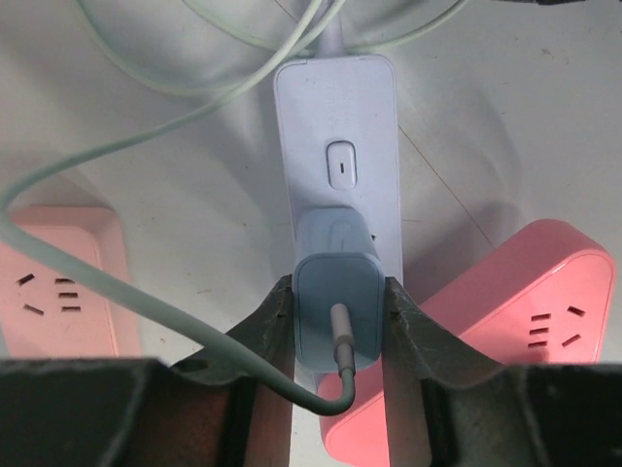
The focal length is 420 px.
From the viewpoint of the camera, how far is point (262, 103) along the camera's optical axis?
174 mm

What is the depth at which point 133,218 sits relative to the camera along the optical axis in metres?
0.193

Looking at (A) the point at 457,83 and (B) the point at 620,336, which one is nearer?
(A) the point at 457,83

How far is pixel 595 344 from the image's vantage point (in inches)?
6.41

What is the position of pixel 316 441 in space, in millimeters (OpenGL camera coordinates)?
(3, -122, -246)

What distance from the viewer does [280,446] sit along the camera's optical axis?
0.079 metres

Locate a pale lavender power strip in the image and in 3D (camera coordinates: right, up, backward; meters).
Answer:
[341,108], at (0.011, 0.043, -0.143)

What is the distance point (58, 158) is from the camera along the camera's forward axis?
18.3 centimetres

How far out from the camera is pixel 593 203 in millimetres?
192

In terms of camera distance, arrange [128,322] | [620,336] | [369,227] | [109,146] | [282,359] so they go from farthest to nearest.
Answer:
[620,336] > [128,322] > [109,146] > [369,227] > [282,359]

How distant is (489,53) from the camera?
0.166 meters

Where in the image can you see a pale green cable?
(126,142)

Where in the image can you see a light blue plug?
[338,255]

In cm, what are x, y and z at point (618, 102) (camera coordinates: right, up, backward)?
(13.7, 5.8, -17.3)

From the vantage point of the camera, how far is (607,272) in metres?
0.149

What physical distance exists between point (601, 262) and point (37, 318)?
0.737 feet

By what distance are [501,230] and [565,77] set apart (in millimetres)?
73

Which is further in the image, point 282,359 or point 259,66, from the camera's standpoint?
point 259,66

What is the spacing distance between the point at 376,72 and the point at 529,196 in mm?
102

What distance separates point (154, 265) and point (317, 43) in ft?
0.403

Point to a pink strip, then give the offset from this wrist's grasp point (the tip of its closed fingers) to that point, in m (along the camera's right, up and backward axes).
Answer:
[53, 293], offset (-0.114, -0.005, -0.027)
